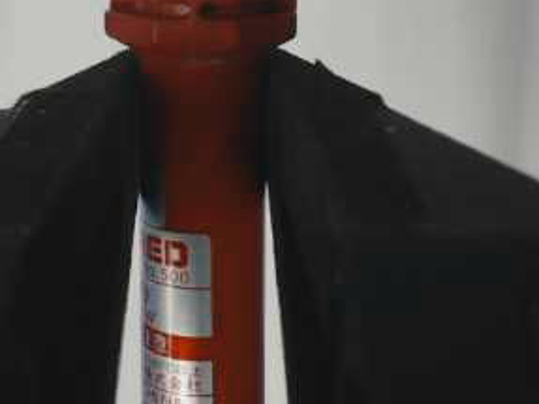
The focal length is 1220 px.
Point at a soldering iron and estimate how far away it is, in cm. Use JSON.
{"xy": [196, 128], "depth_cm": 14.9}
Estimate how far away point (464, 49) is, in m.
0.261
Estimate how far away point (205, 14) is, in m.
0.147
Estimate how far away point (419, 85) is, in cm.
26.4
